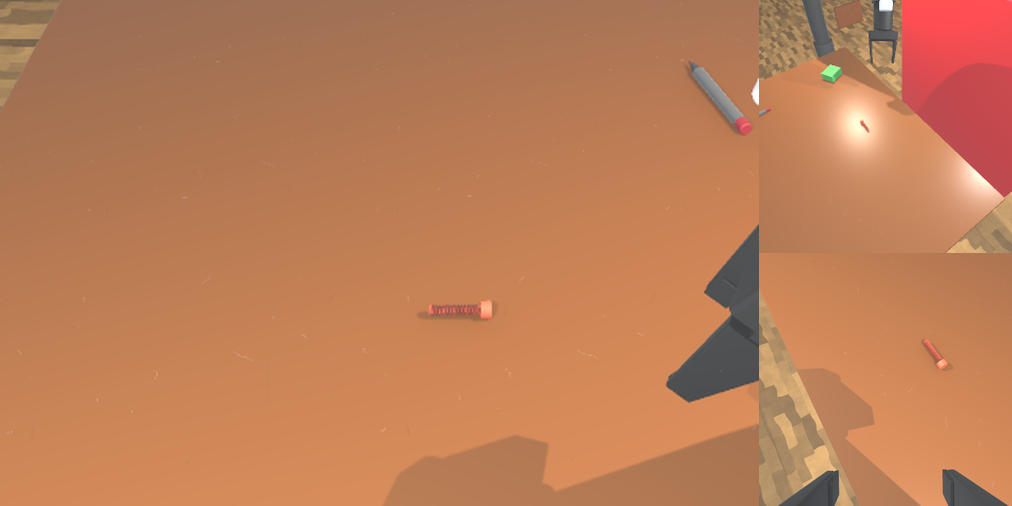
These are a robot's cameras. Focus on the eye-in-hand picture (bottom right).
The distance between the camera and point (826,294) comes out to 36cm.
The straight-line distance between the bolt at pixel (935,355) and point (999,484) is 17cm.
Between point (924,421) and point (863,344), the distance is 13cm.
The range from the camera to point (863,344) is 33cm.
The distance of point (760,316) from point (970,369) is about 129cm.
Along the camera's viewing axis, the bolt at pixel (935,355) is 32cm out.
Looking at point (970,369) and point (760,316), the camera sits closer to point (970,369).
